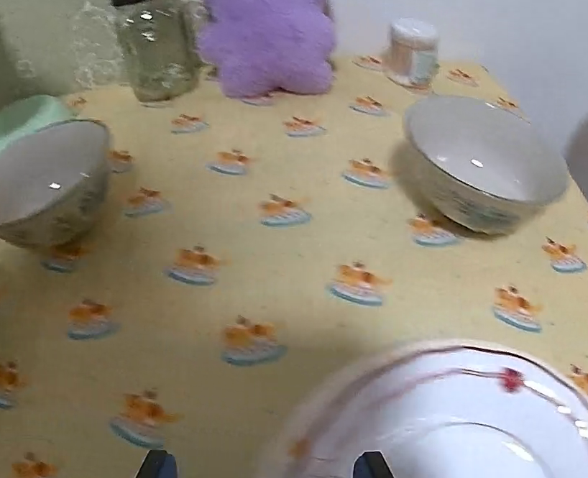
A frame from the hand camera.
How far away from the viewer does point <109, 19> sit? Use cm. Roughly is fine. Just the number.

48

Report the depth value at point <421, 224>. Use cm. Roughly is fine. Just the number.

34

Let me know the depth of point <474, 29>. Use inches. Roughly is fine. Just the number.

21

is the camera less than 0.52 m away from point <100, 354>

Yes

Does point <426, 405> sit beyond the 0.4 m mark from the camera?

No

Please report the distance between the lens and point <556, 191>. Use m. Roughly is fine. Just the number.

0.27

